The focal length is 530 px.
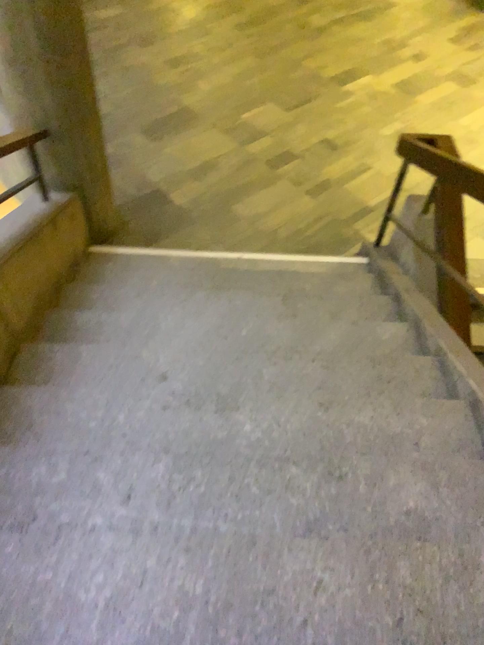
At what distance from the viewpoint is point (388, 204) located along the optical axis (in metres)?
3.63

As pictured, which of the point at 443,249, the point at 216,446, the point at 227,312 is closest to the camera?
the point at 216,446

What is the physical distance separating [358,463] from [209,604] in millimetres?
766

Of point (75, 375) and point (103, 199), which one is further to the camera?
point (103, 199)

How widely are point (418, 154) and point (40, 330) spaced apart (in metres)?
2.26

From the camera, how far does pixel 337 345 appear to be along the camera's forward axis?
2.67m

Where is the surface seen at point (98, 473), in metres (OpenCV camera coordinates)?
(-0.48, 0.53, 1.78)

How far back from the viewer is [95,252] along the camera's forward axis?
3.71 m

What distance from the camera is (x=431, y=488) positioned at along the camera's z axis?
177 centimetres

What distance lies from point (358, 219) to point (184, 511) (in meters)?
3.14

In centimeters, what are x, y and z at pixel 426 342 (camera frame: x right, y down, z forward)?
(93, 14, 269)

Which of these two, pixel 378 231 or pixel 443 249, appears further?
pixel 378 231

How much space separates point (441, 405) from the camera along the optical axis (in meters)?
2.20

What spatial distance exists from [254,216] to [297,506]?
290cm

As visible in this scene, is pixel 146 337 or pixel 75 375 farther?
pixel 146 337

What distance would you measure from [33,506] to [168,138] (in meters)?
3.88

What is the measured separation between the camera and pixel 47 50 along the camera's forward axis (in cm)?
271

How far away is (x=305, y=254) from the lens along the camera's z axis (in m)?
3.96

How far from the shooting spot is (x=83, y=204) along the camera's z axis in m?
3.48

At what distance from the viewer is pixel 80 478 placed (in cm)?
175

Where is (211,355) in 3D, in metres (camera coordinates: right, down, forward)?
(-0.14, 0.19, 2.54)

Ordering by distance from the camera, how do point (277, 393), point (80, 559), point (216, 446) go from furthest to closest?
point (277, 393) > point (216, 446) > point (80, 559)

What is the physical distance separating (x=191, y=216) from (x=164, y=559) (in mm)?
3099
